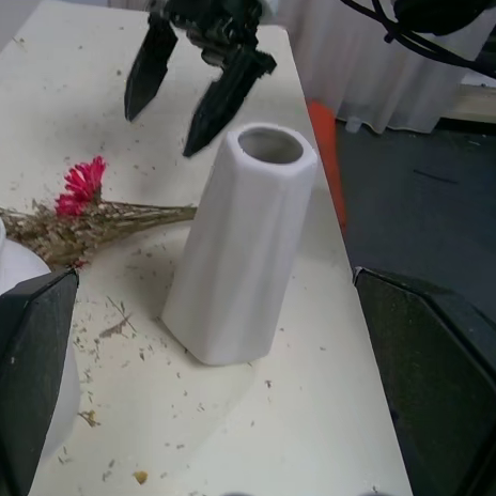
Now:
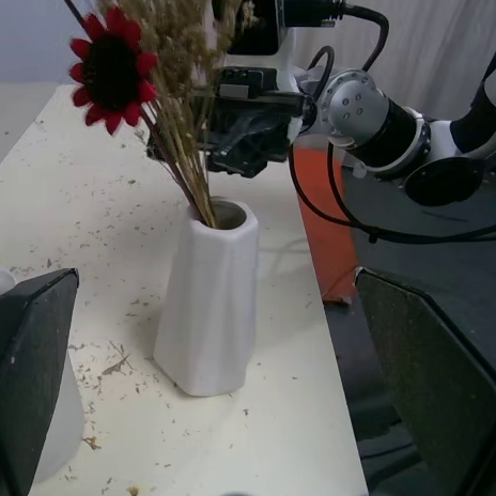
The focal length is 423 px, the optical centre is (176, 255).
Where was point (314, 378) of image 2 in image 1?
[344, 348]
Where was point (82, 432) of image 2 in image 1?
[78, 406]
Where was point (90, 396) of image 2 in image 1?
[86, 362]
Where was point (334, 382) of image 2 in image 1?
[365, 352]
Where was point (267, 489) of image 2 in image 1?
[296, 475]
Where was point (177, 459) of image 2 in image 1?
[191, 439]
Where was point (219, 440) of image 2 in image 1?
[239, 418]
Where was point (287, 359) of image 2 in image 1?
[312, 325]
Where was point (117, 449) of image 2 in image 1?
[119, 426]
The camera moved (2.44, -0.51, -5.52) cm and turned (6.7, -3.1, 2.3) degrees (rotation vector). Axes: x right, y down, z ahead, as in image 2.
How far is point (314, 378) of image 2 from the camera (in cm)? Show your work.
Same point in image 1: (344, 348)
Lens distortion: small
Without the rotation = (344, 348) rotated by (-6.7, 3.1, -2.3) degrees = (382, 397)
Disparity in x = 382 - 314 = 68 px
Pixels from centre = 382 - 176 = 206 px
Depth = (focal length · move right - pixels from centre · move ahead) / disparity = (423 · 2.44 - 206 · (-5.52)) / 68 = (1032.12 - (-1137.12)) / 68 = 2169.24 / 68 = 31.9 cm
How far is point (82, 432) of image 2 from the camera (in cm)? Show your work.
Same point in image 1: (78, 406)
Lens distortion: small
Without the rotation = (78, 406) rotated by (-6.7, 3.1, -2.3) degrees = (105, 466)
Disparity in y = 466 - 432 = 34 px
Pixels from centre = 466 - 255 = 211 px
Depth = (focal length · move down - pixels from centre · move ahead) / disparity = (423 · (-0.51) - 211 · (-5.52)) / 34 = (-215.73 - (-1164.72)) / 34 = 948.99 / 34 = 27.9 cm
